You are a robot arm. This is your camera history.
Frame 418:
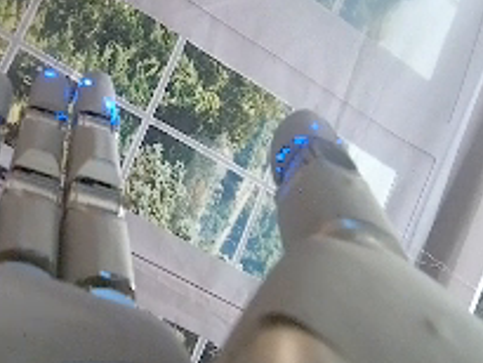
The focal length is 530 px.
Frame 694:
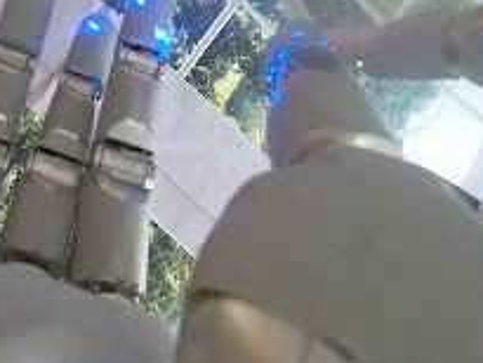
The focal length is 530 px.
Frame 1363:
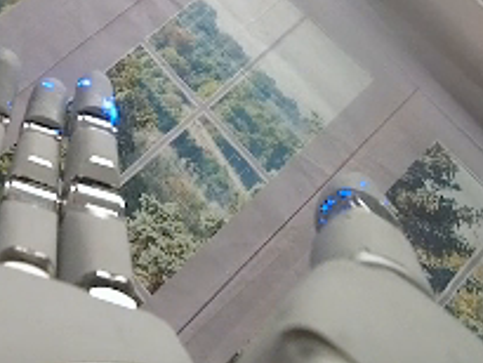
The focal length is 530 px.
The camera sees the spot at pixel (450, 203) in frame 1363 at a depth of 71 cm.
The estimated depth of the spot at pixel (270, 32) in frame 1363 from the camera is 72 cm.
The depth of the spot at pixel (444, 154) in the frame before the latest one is 82 cm.
